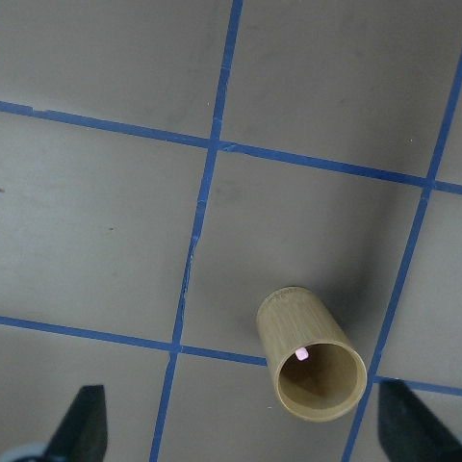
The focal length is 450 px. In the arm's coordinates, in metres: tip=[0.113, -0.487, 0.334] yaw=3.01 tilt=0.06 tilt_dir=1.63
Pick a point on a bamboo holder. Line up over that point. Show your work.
Bamboo holder: pixel (320, 387)
Where the gripper would land: (213, 231)
Gap right in the image ≈ 0.101 m
Gap up in the image ≈ -0.145 m
Image right, in the arm's axes = (cos(yaw), sin(yaw)) = (cos(3.01), sin(3.01)) = (-0.991, 0.131)
Image up, in the arm's axes = (-sin(yaw), cos(yaw)) = (-0.131, -0.991)
Move = gap right × image right + gap up × image up = 0.101 × (-0.991, 0.131) + (-0.145) × (-0.131, -0.991) = (-0.081, 0.157) m
Target = tip + move = (0.113, -0.487) + (-0.081, 0.157) = (0.032, -0.330) m
Distance to move = √((-0.081)² + 0.157²) = 0.177 m
Lined up before moving (within 0.02 m)? 0.177 ≥ 0.02, so no
